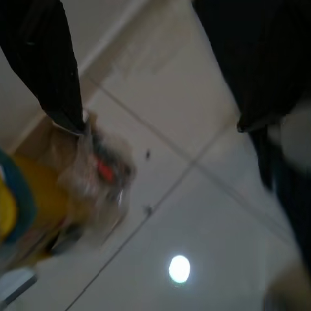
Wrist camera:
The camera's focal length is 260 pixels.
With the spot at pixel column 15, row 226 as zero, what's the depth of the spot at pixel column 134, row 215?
30 centimetres.
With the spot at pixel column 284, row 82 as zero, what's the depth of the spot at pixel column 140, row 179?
56 centimetres.
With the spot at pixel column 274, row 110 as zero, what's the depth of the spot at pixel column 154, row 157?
56 centimetres.
